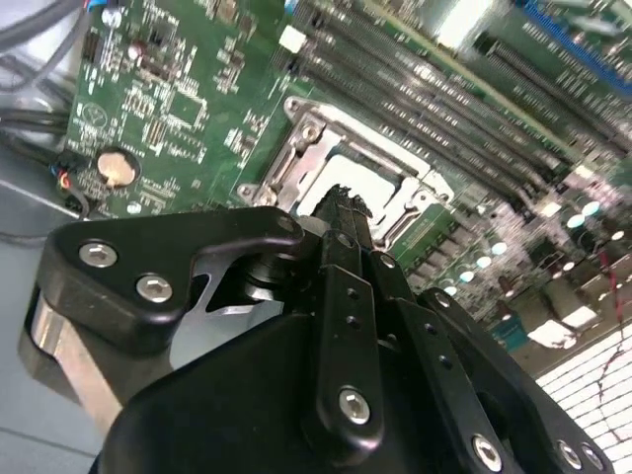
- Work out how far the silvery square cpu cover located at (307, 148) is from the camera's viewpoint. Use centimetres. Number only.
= 19.4
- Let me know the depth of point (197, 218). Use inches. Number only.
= 3.7
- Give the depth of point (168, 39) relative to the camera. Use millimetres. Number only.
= 175
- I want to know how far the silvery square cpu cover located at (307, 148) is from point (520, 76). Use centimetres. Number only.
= 9.9
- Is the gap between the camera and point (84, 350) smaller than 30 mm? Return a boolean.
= False
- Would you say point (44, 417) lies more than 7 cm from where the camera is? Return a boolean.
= True
